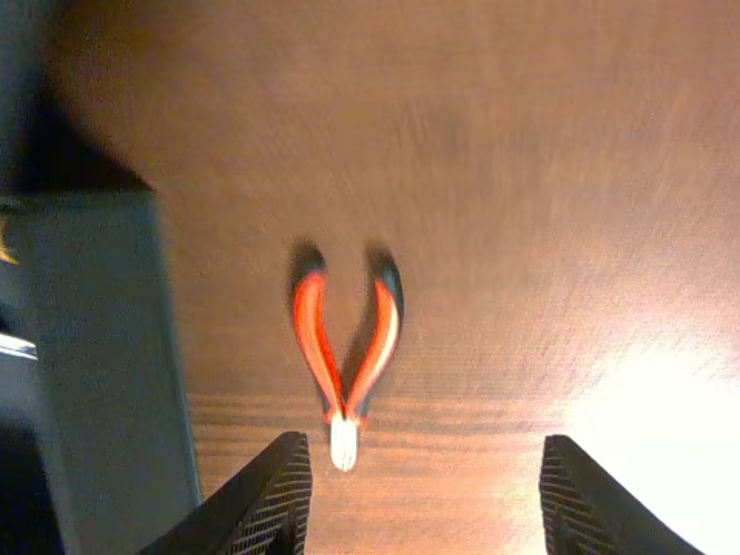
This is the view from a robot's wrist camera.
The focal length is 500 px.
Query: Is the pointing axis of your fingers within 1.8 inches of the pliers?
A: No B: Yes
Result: A
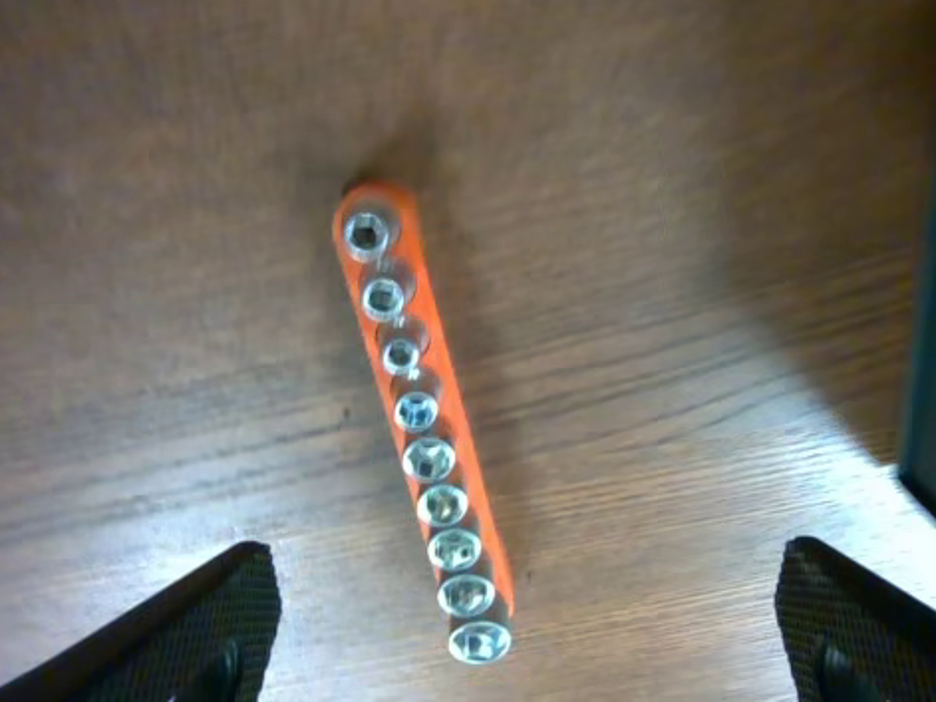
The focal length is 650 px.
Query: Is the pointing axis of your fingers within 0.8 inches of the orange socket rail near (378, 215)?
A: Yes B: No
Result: B
